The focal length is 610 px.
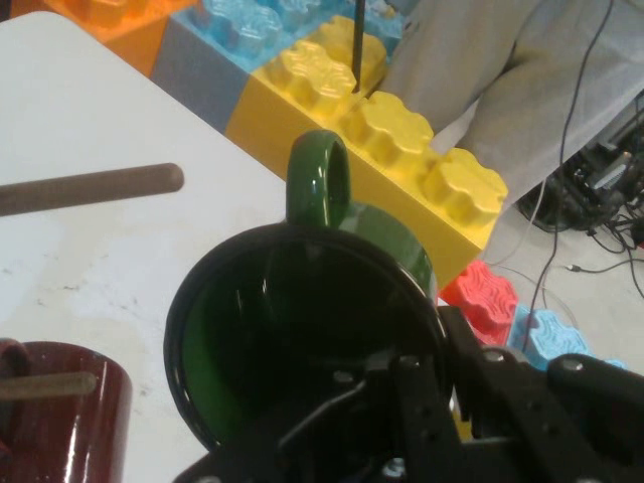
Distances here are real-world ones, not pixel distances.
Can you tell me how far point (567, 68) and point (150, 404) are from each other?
803mm

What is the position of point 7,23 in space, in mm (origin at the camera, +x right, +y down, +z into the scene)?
(-321, -221, 624)

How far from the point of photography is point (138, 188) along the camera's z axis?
17.7cm

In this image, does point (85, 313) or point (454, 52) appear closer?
point (85, 313)

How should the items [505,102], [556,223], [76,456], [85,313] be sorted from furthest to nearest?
[556,223]
[505,102]
[85,313]
[76,456]

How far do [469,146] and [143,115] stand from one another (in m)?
0.664

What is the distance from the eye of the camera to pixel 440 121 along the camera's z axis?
3.785 ft

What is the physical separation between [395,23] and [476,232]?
0.515 meters

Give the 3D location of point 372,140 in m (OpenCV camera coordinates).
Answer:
(0.078, -0.157, 0.951)

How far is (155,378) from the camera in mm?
466

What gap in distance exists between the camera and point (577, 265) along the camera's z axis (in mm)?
2121

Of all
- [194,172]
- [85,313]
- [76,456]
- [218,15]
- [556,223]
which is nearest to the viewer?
[76,456]

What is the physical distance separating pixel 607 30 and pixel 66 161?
0.763 metres

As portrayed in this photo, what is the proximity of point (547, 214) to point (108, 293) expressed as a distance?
1957 mm

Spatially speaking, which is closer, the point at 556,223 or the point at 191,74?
the point at 191,74

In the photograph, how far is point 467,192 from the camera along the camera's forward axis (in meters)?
0.942

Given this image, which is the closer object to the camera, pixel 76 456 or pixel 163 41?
pixel 76 456

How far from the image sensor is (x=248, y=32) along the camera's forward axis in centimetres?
95.9

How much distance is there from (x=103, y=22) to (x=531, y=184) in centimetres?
73.0

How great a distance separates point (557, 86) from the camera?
0.966m

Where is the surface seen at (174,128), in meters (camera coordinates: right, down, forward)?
(-0.155, -0.118, 0.640)

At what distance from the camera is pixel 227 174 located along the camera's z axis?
63.5cm

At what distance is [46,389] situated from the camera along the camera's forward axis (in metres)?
0.260
